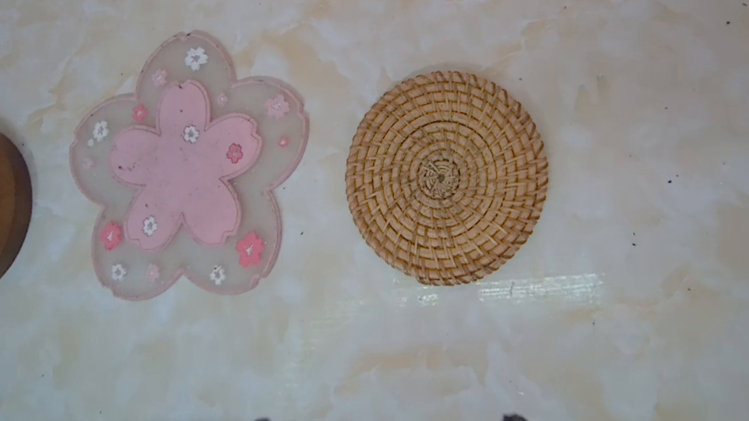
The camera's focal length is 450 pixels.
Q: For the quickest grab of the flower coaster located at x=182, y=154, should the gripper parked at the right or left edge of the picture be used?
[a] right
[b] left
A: b
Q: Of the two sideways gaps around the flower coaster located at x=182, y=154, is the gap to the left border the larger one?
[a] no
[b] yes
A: a
